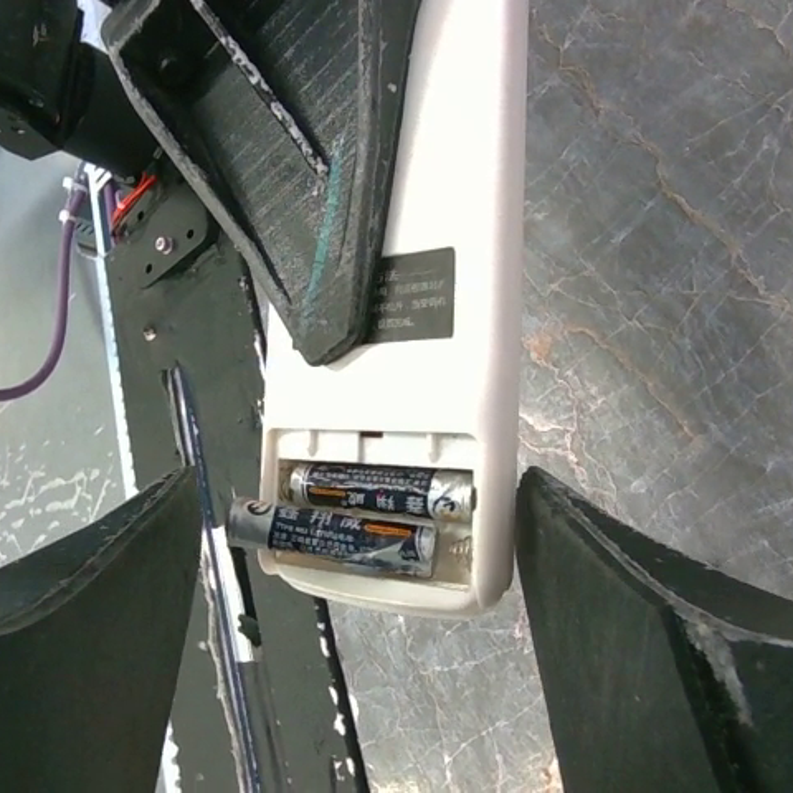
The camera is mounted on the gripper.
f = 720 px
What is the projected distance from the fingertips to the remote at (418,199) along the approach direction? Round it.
Estimated 3 cm.
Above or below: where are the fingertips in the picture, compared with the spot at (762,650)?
The fingertips appear above the spot at (762,650) in the picture.
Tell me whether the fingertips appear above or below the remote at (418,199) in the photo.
In the photo, the fingertips are below the remote at (418,199).
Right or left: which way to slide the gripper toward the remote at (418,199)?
Right, no doubt.
